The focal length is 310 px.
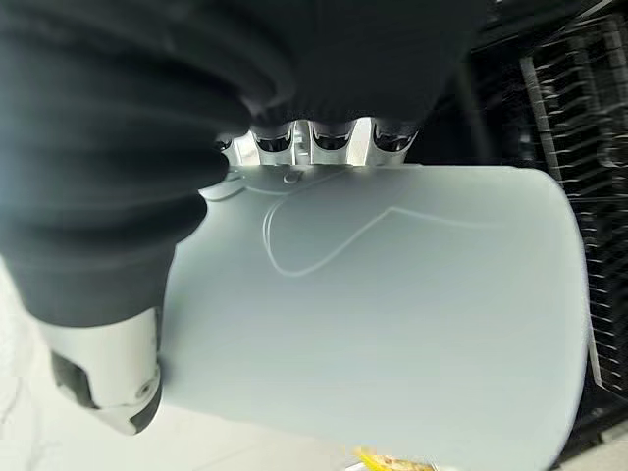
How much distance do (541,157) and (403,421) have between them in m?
0.409

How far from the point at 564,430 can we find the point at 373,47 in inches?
3.92

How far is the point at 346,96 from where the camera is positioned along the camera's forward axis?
76 mm

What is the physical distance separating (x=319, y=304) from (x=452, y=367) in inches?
1.49

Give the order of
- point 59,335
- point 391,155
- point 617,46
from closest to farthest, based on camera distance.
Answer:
1. point 59,335
2. point 391,155
3. point 617,46

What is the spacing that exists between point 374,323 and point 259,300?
0.033 meters

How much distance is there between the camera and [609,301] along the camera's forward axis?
0.413m

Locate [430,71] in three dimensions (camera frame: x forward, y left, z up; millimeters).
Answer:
(70, -29, 40)

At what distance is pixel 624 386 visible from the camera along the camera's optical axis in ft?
1.423

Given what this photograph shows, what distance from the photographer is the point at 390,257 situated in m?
0.086

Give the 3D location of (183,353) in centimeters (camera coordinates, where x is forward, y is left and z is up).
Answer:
(9.3, 3.4, -3.1)

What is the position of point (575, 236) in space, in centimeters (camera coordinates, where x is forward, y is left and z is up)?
(8.2, -7.3, 0.4)

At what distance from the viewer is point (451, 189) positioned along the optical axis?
0.304 feet

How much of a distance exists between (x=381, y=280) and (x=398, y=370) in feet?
0.078

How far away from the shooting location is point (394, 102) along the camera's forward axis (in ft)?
0.258

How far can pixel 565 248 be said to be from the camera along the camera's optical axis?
0.265 feet

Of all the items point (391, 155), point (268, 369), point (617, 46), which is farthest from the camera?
point (617, 46)

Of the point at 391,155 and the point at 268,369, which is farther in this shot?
the point at 391,155

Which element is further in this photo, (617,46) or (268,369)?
(617,46)

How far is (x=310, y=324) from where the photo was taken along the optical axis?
87mm

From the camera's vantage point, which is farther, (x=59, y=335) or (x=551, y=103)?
(x=551, y=103)

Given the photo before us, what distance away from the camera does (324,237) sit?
9.0 cm

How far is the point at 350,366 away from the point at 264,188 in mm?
60
